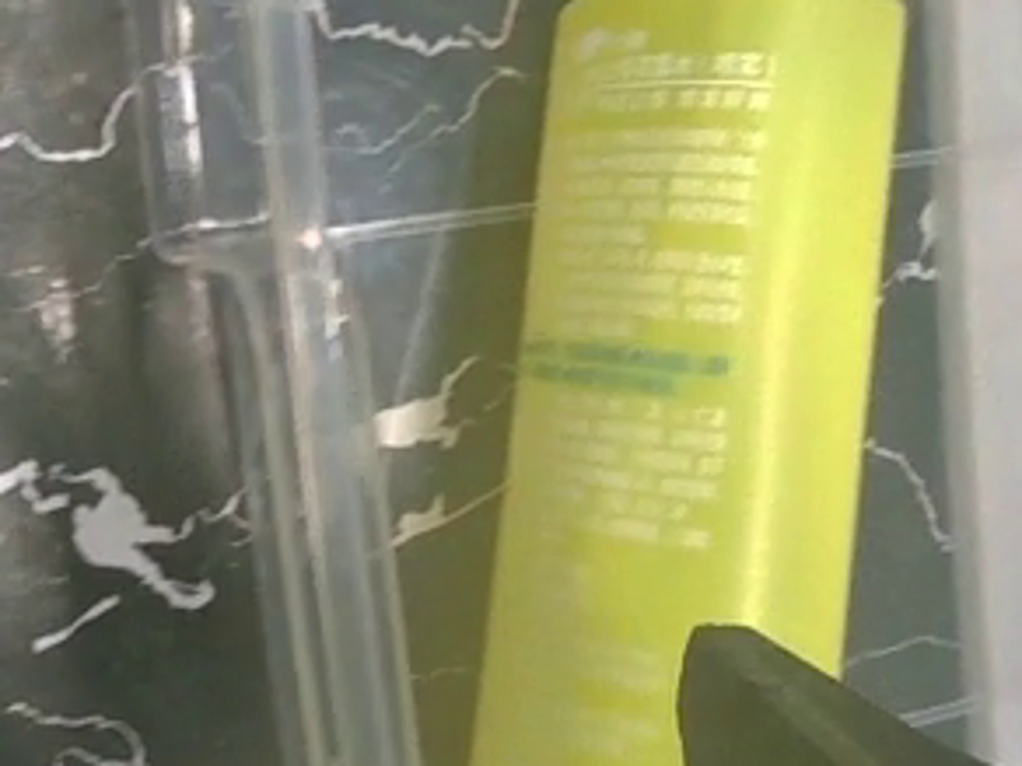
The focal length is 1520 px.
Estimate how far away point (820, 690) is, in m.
0.120
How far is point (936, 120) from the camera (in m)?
0.225
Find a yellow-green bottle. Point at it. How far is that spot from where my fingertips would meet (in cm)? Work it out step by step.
Where the fingertips would meet: at (333, 658), depth ≈ 14.9 cm
Yellow-green bottle: at (687, 309), depth ≈ 17.0 cm
Ahead = object depth − fingertip depth = 17.0 − 14.9 = 2.1 cm
Right of the fingertips ≈ 3.9 cm
Down from the fingertips ≈ -3.6 cm
Total distance = √(ahead² + right² + down²) = √(2.1² + 3.9² + (-3.6)²) = 5.7 cm
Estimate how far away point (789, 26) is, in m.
0.167
